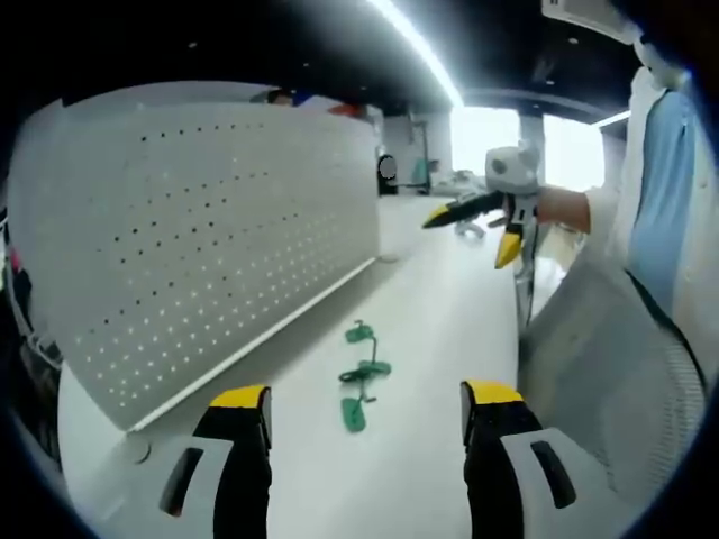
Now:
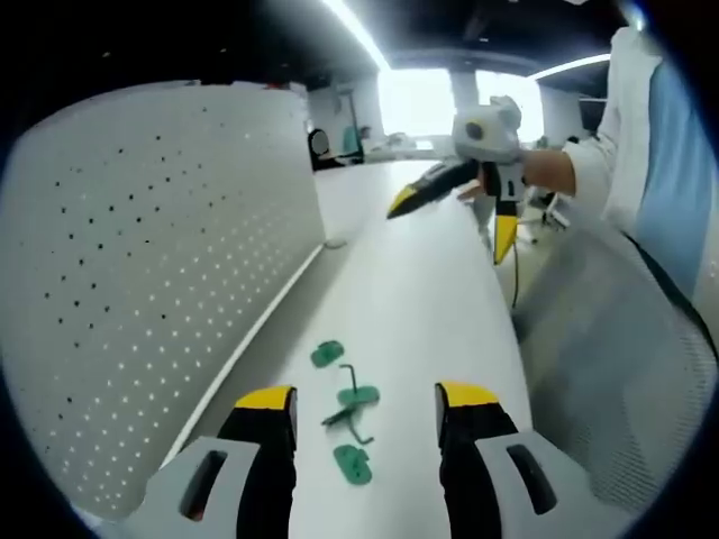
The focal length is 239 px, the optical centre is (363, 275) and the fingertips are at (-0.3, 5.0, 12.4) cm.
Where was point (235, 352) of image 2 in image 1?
[276, 325]
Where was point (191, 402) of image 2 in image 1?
[224, 353]
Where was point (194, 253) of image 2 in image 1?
[254, 241]
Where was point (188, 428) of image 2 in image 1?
[213, 373]
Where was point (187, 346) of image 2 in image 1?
[235, 308]
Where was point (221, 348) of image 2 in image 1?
[263, 320]
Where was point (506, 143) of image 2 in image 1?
[524, 178]
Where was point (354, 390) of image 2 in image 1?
[372, 362]
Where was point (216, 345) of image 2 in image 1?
[259, 316]
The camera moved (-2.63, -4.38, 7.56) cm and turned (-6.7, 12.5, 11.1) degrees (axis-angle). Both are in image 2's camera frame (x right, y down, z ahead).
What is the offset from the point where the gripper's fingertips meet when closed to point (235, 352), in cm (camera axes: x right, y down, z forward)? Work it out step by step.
Match in image 1: (276, 325)
Lens distortion: too large to triangulate
Depth by eye ≈ 29.9 cm
Right of the camera ≈ -18.6 cm
Down from the camera ≈ 11.2 cm
From the fingertips = (right, down, depth) - fingertips = (-18.6, 11.2, 29.9) - (-0.3, 5.0, 12.4) = (-18.3, 6.2, 17.5) cm
Between the fingers? no
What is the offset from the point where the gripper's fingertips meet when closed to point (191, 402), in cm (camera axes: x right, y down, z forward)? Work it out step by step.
Match in image 1: (224, 353)
Lens distortion: too large to triangulate
Depth by eye ≈ 20.8 cm
Right of the camera ≈ -21.3 cm
Down from the camera ≈ 15.8 cm
From the fingertips = (right, down, depth) - fingertips = (-21.3, 15.8, 20.8) - (-0.3, 5.0, 12.4) = (-21.0, 10.8, 8.4) cm
Between the fingers? no
